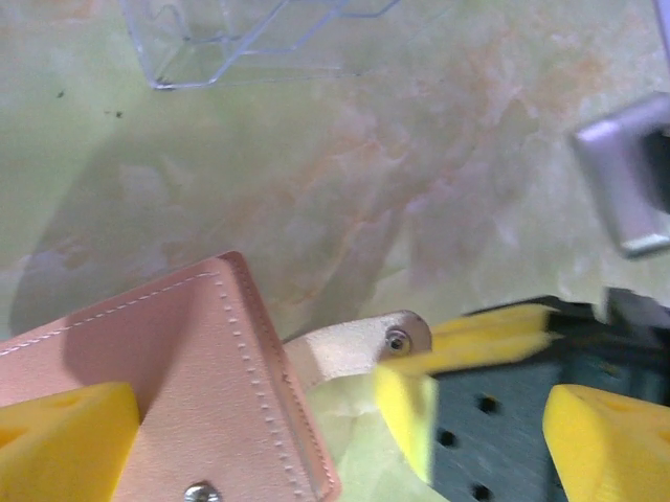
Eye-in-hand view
estimated 3D distance, the spot at (616, 51) to the spot at (184, 96): 38.3 centimeters
depth at the spot at (341, 142): 18.7 centimeters
the spot at (496, 404) camera depth: 11.3 centimeters
far object the spot at (207, 168) vs the spot at (439, 161): the spot at (439, 161)
distance camera to the spot at (475, 22): 25.2 centimeters
the spot at (616, 51) vs the spot at (184, 96) closest: the spot at (184, 96)
